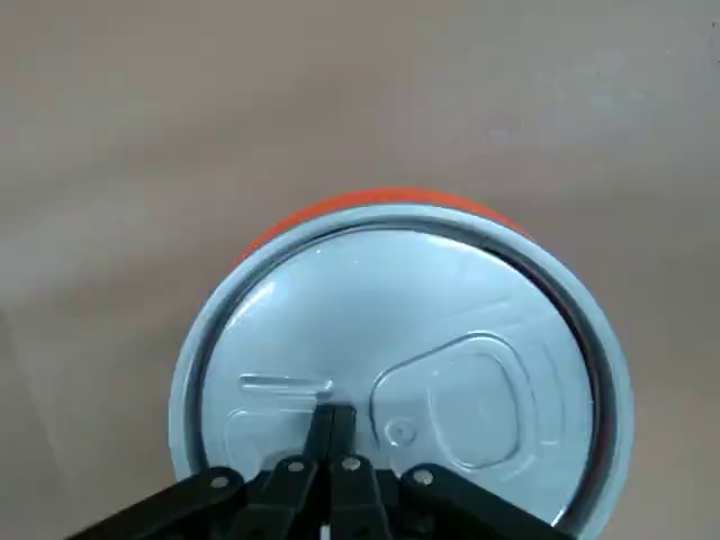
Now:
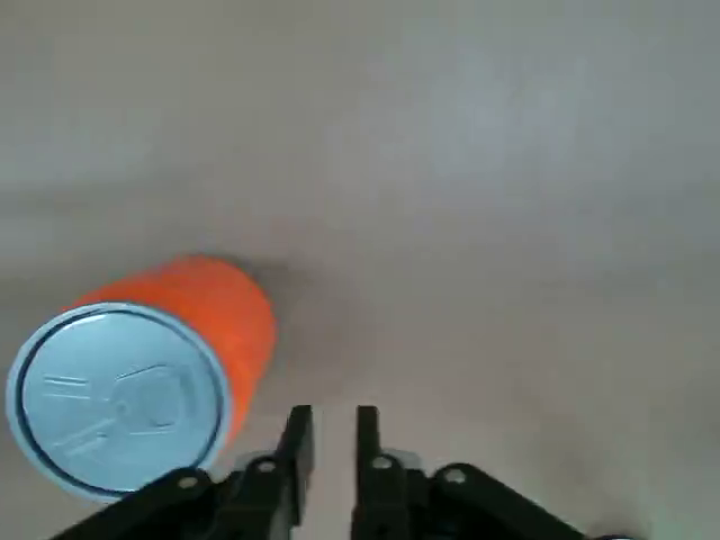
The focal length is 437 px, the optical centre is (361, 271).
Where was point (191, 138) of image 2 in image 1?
[353, 24]
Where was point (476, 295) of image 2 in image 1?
out of view
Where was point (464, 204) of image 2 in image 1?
out of view
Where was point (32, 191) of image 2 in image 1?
[134, 136]
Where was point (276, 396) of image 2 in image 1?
hidden
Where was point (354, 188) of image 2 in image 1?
[605, 65]
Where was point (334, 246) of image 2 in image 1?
[579, 161]
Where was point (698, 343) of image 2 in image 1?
out of view
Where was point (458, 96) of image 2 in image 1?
out of view
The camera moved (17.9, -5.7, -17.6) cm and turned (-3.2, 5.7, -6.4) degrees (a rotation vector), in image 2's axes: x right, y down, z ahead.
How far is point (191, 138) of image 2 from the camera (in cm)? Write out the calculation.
In image 1: (353, 24)
Lens distortion: small
With the camera's turn undone = (353, 24) rotated by (3.2, -5.7, 6.4) degrees = (338, -12)
Parallax in y = -12 - 138 = -150 px
Pixels from centre = -12 - 271 = -283 px
Depth = (focal length * move down - pixels from centre * move ahead) / parallax = (437 * (-5.7) - (-283) * (-17.6)) / (-150) = (-2490.9 - 4980.8) / (-150) = -7471.7 / (-150) = 49.8 cm
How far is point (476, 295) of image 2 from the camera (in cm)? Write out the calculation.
In image 1: out of view, so can't triangulate
Depth ≈ 54.5 cm
